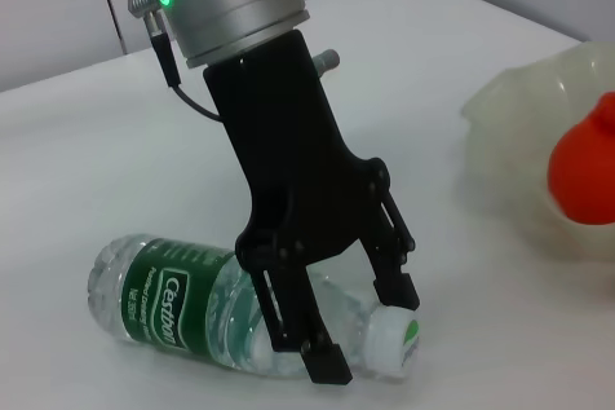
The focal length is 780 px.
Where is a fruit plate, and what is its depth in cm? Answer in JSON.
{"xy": [522, 113], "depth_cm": 52.0}
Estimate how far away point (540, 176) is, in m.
0.501
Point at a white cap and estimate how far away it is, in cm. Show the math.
Position in the image: (390, 343)
Endpoints: (383, 373), (399, 308)
Size in the image = sqrt((399 - 383)^2 + (373 - 308)^2) = 67 px
Physical size ≈ 3.2 cm
Distance = focal length * physical size / size in the image = 780 * 3.2 / 67 = 37.3 cm
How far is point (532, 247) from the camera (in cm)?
45.8
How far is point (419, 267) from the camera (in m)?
0.463
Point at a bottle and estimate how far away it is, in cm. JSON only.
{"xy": [175, 296], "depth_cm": 40.0}
